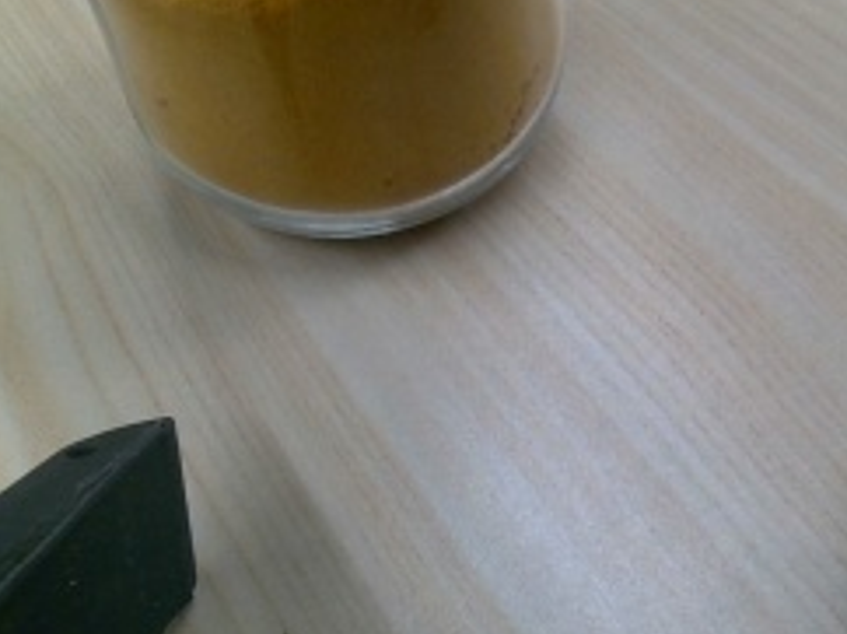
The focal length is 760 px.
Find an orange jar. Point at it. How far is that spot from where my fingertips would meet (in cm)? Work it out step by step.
Where the fingertips would meet: pixel (549, 443), depth ≈ 11.2 cm
Orange jar: pixel (344, 96), depth ≈ 13.0 cm
Ahead = object depth - fingertip depth = 13.0 - 11.2 = 1.8 cm
Right of the fingertips ≈ -3.4 cm
Down from the fingertips ≈ -5.8 cm
Straight-line distance = √(ahead² + right² + down²) = √(1.8² + (-3.4)² + (-5.8)²) = 7.0 cm
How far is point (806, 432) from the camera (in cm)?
14.0
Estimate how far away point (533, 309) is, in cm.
15.2
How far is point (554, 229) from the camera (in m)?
0.162
